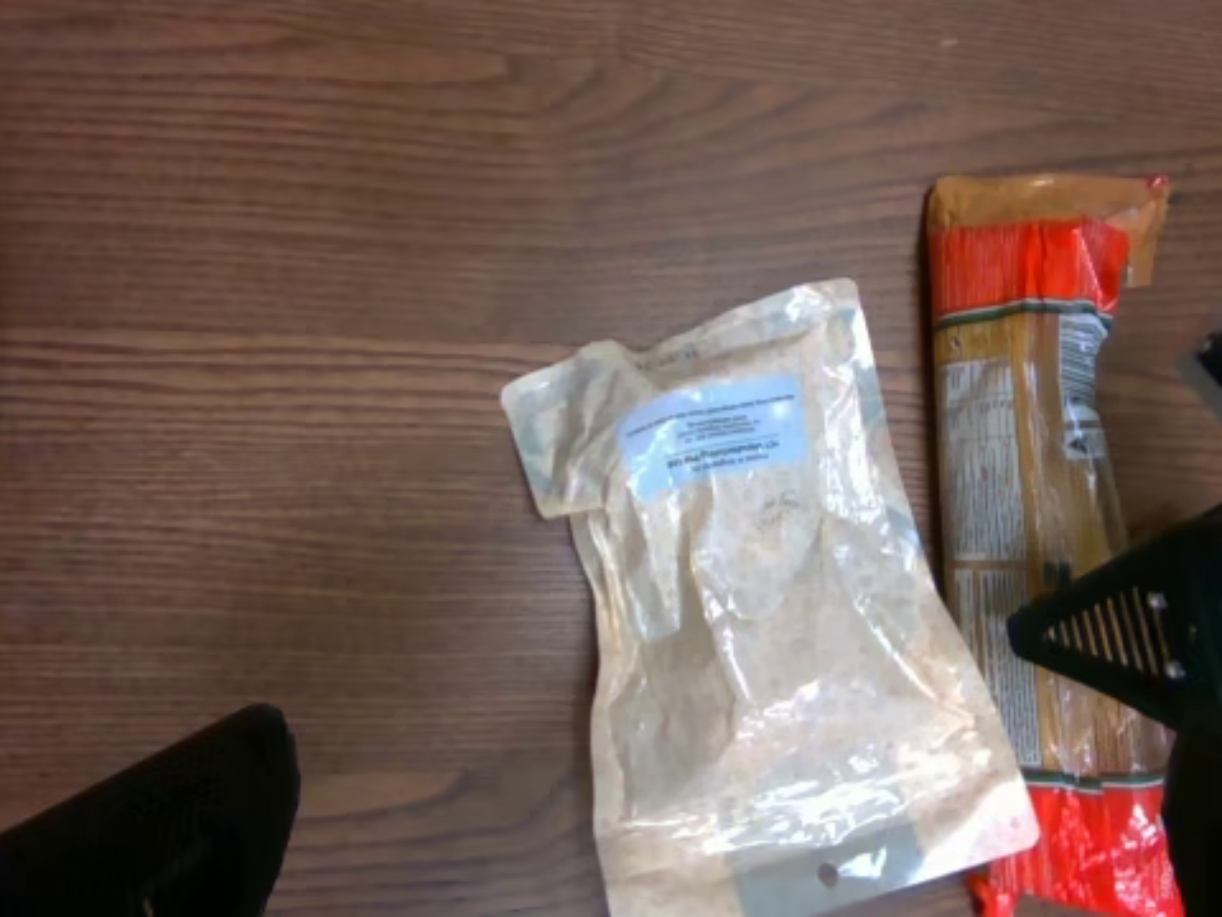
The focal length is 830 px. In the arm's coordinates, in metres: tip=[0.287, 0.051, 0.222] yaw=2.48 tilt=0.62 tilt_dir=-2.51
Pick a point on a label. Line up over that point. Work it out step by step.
Label: at (721, 429)
Where the gripper would land: (599, 631)
Offset right in the picture ~ 0.041 m
Offset up in the picture ~ 0.074 m
Picture right, in the arm's axes = (cos(yaw), sin(yaw)) = (cos(2.48), sin(2.48)) = (-0.789, 0.614)
Picture up, in the arm's axes = (-sin(yaw), cos(yaw)) = (-0.614, -0.789)
Move = offset right * picture right + offset up * picture up = 0.041 * (-0.789, 0.614) + 0.074 * (-0.614, -0.789) = (-0.078, -0.033) m
Goal = tip + move = (0.287, 0.051) + (-0.078, -0.033) = (0.209, 0.018) m
Length of the move = sqrt((-0.078)**2 + (-0.033)**2) = 0.085 m
Lined up before moving (within 0.02 m)? 0.085 >= 0.02, so no
